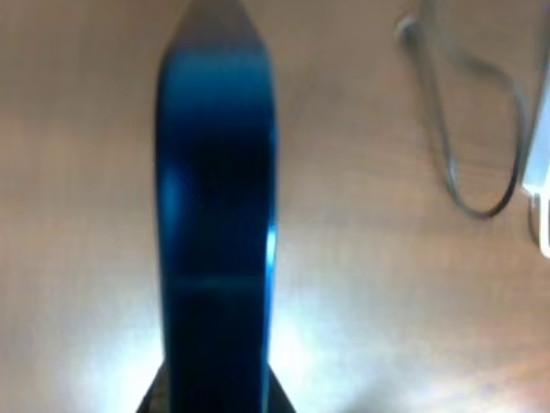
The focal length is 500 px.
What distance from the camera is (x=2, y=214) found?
252 millimetres

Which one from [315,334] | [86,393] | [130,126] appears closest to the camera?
[130,126]

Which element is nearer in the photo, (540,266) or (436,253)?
(436,253)

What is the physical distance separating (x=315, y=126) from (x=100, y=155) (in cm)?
16.1

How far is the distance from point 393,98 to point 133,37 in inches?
8.68

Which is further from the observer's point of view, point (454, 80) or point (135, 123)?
point (454, 80)

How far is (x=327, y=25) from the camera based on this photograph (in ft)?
1.159

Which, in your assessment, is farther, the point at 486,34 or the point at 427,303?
the point at 427,303

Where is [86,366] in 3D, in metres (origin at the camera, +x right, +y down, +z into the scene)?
(-0.119, 0.100, 0.301)

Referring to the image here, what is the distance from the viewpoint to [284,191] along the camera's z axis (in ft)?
1.195

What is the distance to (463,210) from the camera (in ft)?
1.645

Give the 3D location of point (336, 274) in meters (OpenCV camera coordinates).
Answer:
(0.049, 0.056, 0.417)

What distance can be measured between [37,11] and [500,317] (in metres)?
0.565

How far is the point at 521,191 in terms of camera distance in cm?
55.9

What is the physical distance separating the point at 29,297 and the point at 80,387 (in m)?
0.072

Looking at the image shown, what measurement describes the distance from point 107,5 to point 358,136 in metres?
0.212

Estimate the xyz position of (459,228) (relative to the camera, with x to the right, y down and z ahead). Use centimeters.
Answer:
(17.7, 2.1, 50.5)

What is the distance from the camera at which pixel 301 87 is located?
352 millimetres

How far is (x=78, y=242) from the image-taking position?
0.919ft

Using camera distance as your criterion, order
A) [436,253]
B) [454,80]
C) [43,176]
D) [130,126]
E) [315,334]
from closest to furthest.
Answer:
1. [43,176]
2. [130,126]
3. [315,334]
4. [454,80]
5. [436,253]

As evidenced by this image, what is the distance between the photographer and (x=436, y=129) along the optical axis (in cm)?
44.9

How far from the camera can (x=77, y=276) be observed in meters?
0.284

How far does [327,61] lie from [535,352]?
1.692 ft
